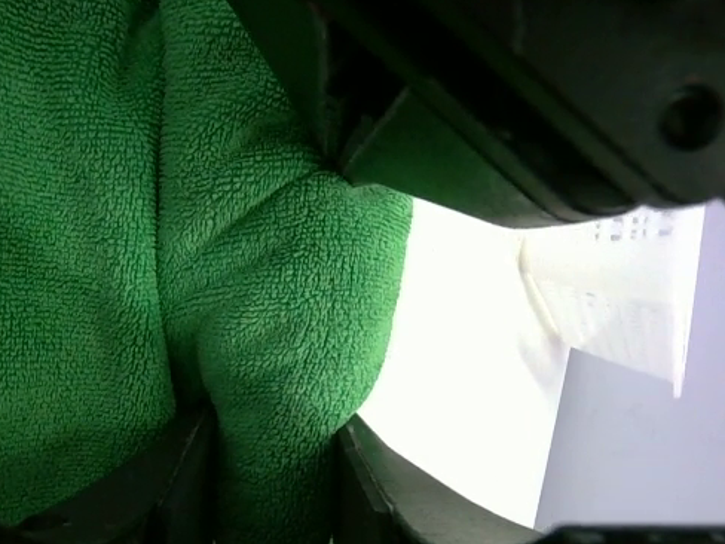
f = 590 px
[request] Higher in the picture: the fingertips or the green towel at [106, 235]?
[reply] the green towel at [106, 235]
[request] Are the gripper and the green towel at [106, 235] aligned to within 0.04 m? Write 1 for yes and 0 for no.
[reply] 0
